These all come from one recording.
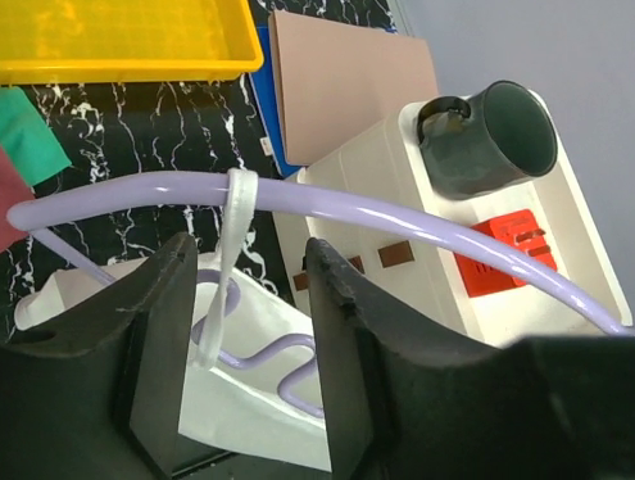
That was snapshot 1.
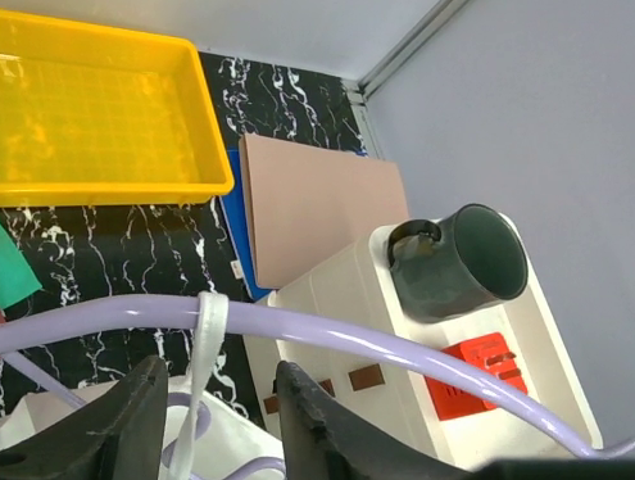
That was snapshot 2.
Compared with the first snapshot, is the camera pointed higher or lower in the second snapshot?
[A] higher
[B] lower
A
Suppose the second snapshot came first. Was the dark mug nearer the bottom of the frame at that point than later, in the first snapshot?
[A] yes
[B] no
A
